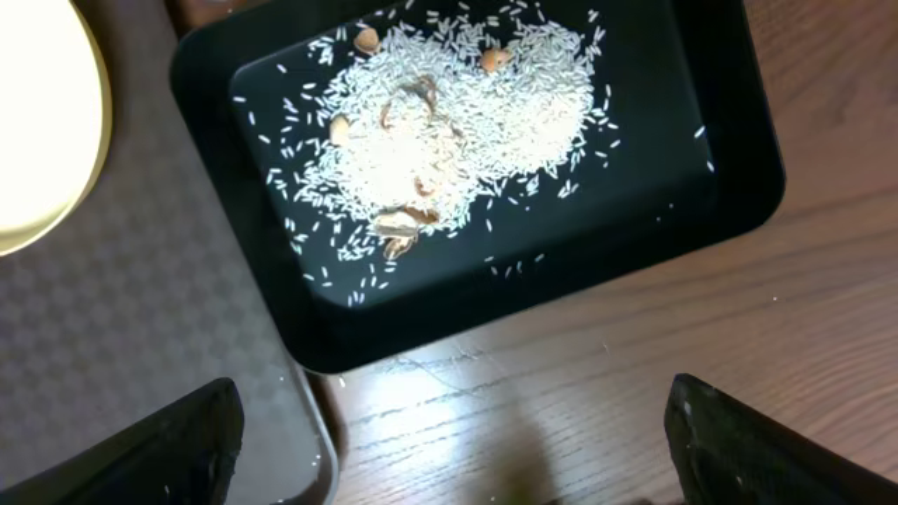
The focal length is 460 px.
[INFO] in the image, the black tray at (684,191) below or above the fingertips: above
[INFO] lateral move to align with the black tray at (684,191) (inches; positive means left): -5
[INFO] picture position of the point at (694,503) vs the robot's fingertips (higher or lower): lower
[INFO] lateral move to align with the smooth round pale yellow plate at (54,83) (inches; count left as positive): 9
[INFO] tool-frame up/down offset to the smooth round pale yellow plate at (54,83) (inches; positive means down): -2
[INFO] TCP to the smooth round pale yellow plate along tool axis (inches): 8
